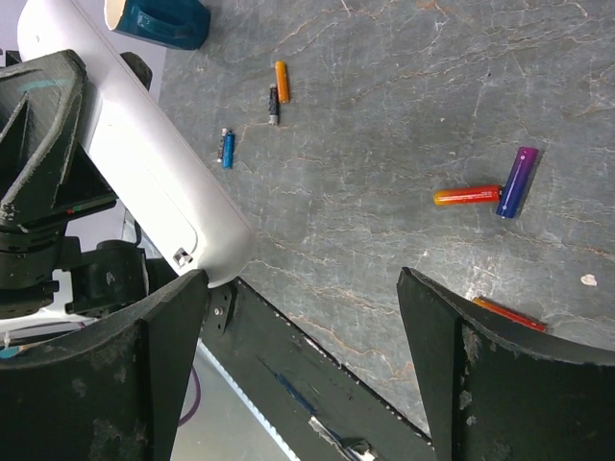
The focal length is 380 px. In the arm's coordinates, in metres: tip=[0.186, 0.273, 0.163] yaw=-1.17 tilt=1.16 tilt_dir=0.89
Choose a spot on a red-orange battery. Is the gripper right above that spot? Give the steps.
Red-orange battery: pixel (481, 194)
Where the gripper would land: (466, 265)
Offset right in the picture ≈ 0.017 m
Offset up in the picture ≈ 0.045 m
Picture right, in the arm's axes = (cos(yaw), sin(yaw)) = (cos(-1.17), sin(-1.17)) = (0.390, -0.921)
Picture up, in the arm's axes = (-sin(yaw), cos(yaw)) = (0.921, 0.390)
Move = offset right × picture right + offset up × picture up = 0.017 × (0.390, -0.921) + 0.045 × (0.921, 0.390) = (0.048, 0.002) m
Target = tip + move = (0.186, 0.273) + (0.048, 0.002) = (0.234, 0.275) m
Distance to move = √(0.048² + 0.002²) = 0.048 m
Lined up (within 0.02 m)? 0.048 ≥ 0.02, so no
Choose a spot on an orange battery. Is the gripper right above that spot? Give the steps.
Orange battery: pixel (281, 66)
Where the gripper would land: (466, 265)
Offset right in the picture ≈ -0.177 m
Offset up in the picture ≈ 0.201 m
Picture right, in the arm's axes = (cos(yaw), sin(yaw)) = (cos(-1.17), sin(-1.17)) = (0.390, -0.921)
Picture up, in the arm's axes = (-sin(yaw), cos(yaw)) = (0.921, 0.390)
Move = offset right × picture right + offset up × picture up = -0.177 × (0.390, -0.921) + 0.201 × (0.921, 0.390) = (0.116, 0.241) m
Target = tip + move = (0.186, 0.273) + (0.116, 0.241) = (0.302, 0.514) m
Distance to move = √(0.116² + 0.241²) = 0.267 m
Lined up (within 0.02 m)? 0.267 ≥ 0.02, so no
